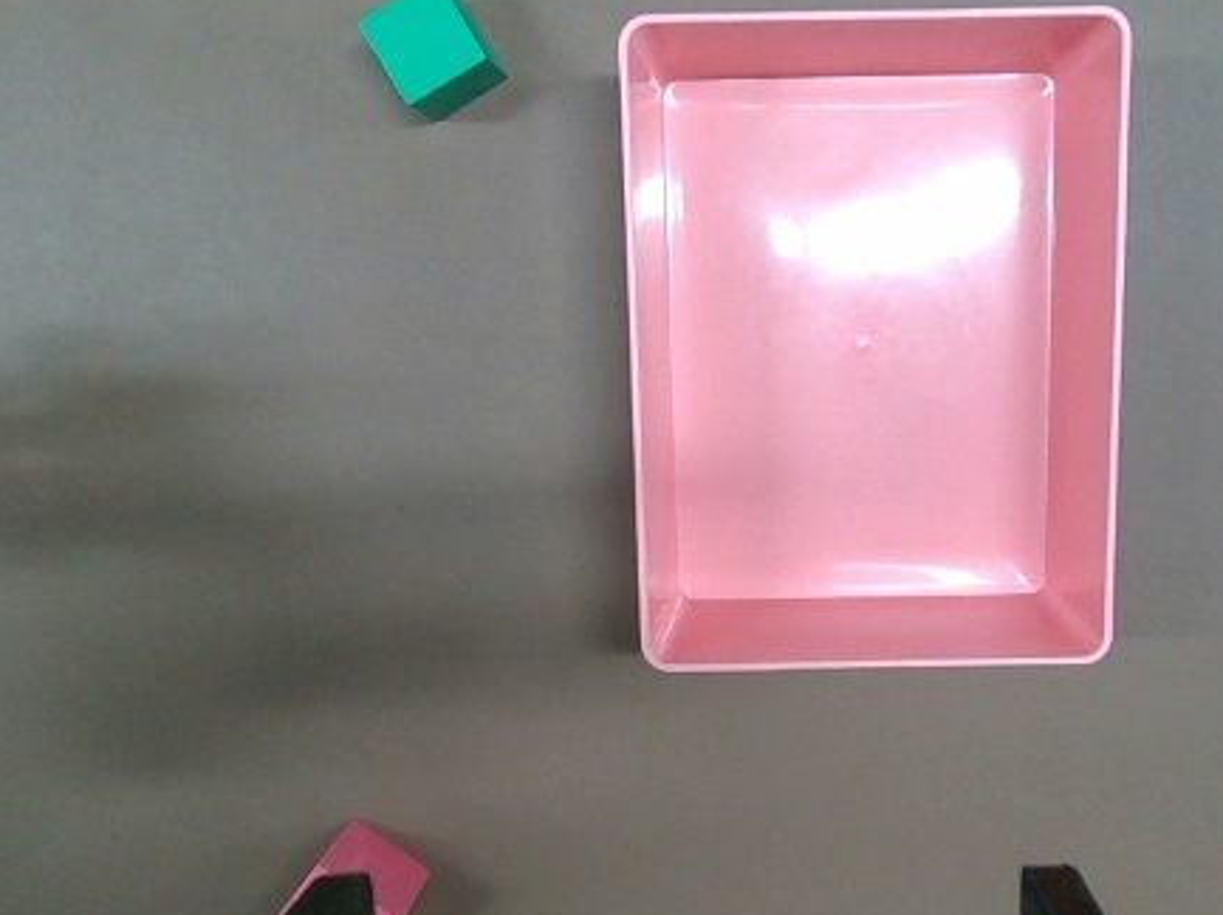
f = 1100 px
The pink tray located at [874, 199]: how wide? [meters]
0.249
Please tell me the depth of the green cube located at [422, 32] as seen from the camera. [meters]
0.557
Work out how far the pink tray located at [874, 199] is from the camera's viewpoint. [meters]
0.616
